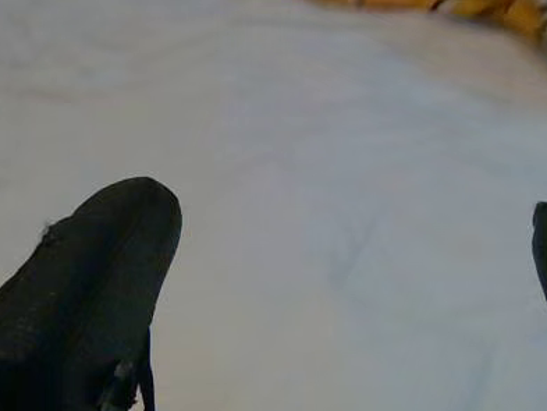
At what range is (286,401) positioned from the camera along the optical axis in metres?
0.298

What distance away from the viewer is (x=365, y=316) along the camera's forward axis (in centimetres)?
32.9

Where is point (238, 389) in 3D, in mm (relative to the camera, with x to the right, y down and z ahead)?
(-18, 97, 308)

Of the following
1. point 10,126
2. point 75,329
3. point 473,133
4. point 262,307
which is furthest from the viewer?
point 10,126

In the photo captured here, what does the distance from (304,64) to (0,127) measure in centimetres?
31.3

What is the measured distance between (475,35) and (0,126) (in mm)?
491

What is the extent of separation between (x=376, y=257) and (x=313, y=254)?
0.133 feet

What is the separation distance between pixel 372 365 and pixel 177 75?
40.8cm

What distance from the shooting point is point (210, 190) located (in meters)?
0.444

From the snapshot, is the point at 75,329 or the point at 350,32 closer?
the point at 75,329

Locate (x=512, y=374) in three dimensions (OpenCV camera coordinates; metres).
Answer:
(0.121, 0.085, 0.287)

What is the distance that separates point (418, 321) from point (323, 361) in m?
0.058

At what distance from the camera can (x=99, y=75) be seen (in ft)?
2.115

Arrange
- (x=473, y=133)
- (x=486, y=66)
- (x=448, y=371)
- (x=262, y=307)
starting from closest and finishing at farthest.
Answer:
(x=448, y=371)
(x=262, y=307)
(x=473, y=133)
(x=486, y=66)

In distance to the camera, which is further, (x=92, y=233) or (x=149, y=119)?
(x=149, y=119)

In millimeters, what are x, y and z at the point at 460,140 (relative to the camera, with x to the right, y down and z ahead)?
(145, -50, 434)

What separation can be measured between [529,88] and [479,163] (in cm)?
11.3

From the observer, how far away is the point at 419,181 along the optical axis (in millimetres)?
406

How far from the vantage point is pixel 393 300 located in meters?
0.333

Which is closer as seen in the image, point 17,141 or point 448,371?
point 448,371

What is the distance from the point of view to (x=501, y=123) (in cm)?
44.1

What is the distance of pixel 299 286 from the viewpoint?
0.354 metres

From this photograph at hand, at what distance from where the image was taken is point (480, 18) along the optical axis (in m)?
0.570
